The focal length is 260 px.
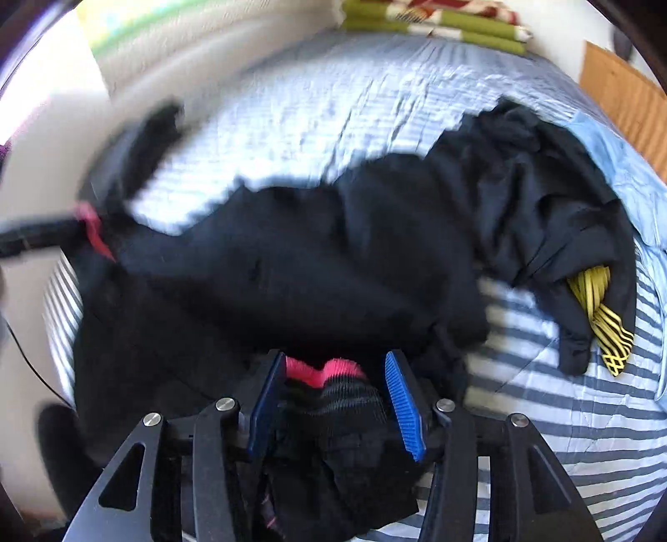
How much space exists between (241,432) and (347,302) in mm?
106

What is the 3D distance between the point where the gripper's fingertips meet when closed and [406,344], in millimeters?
52

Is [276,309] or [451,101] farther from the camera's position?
[451,101]

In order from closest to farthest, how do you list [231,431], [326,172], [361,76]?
[231,431] → [326,172] → [361,76]

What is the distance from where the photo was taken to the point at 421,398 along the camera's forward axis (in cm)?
7.8

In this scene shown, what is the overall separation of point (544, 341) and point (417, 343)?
0.341 feet

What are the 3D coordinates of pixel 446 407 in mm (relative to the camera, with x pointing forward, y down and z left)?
(71, 38, -38)

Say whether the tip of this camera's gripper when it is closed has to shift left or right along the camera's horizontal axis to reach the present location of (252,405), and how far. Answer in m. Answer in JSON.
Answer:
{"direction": "left", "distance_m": 0.026}

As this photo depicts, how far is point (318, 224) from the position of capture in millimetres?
183

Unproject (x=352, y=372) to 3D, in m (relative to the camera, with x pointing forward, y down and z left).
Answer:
(0.135, 0.045, -0.013)

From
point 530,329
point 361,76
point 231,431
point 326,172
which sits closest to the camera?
point 231,431

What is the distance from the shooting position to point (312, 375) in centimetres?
14.1

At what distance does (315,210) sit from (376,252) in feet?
0.20

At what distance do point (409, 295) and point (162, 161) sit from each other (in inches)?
20.42

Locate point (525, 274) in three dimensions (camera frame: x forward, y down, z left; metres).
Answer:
(0.143, -0.012, -0.139)

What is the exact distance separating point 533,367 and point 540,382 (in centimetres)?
1.3

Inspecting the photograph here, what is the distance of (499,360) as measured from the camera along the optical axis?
14.3cm

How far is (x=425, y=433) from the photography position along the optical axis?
0.210 ft

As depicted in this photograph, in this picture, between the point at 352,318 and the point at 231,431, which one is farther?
the point at 352,318

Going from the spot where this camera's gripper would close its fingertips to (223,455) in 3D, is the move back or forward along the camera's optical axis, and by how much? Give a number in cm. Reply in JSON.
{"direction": "back", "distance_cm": 7.7}

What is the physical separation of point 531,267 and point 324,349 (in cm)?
15.8

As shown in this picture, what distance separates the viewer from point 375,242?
169 mm

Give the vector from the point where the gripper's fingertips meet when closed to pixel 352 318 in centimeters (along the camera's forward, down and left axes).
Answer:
(2.7, -2.0, -1.3)

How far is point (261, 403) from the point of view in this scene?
0.251ft

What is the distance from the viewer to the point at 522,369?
0.14 metres

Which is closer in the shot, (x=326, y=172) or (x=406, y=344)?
(x=406, y=344)

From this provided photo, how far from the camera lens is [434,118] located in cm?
30.5
